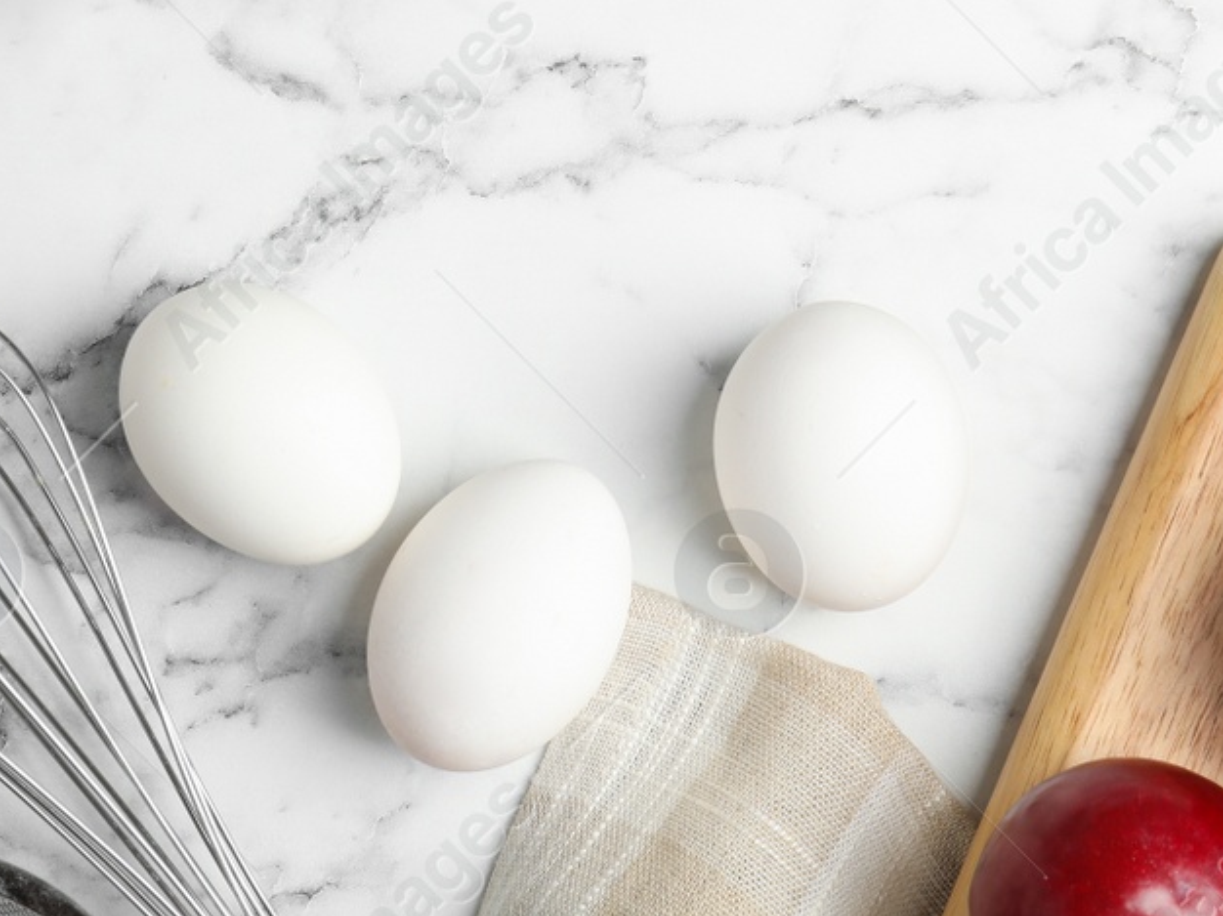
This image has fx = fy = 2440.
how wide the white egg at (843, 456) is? 5 cm
